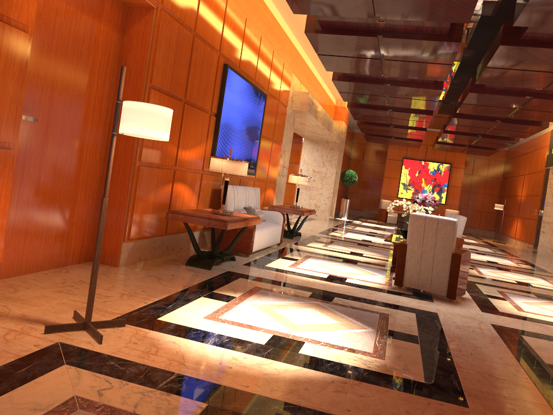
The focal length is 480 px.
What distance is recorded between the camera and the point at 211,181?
266 inches

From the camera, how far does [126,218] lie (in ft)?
15.9

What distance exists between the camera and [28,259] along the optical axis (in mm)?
4070

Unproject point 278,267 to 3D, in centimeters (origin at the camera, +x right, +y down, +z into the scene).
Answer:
(2, 102, 616)

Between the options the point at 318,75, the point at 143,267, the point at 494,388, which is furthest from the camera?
the point at 318,75

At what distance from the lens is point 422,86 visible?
9.30 metres

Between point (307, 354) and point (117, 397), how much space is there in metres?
1.32

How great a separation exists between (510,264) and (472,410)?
917 centimetres

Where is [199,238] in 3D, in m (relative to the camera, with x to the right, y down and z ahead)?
(-1.09, 0.70, 6.73)

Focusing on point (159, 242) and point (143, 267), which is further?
point (159, 242)

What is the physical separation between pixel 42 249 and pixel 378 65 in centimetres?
602

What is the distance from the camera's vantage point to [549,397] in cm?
300

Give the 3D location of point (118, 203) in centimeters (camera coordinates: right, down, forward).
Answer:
(-160, 15, 484)

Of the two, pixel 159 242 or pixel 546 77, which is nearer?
pixel 159 242

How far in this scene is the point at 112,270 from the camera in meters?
4.66

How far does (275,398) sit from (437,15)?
4.81 m

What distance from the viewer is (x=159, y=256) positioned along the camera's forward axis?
5.67 metres

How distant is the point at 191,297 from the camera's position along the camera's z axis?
162 inches

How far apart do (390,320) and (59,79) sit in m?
3.60

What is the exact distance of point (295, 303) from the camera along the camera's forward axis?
4405mm

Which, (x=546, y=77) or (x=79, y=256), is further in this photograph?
(x=546, y=77)

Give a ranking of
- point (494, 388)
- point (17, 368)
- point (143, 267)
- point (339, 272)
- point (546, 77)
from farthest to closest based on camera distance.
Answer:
point (546, 77), point (339, 272), point (143, 267), point (494, 388), point (17, 368)

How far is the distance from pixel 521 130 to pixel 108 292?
37.9ft
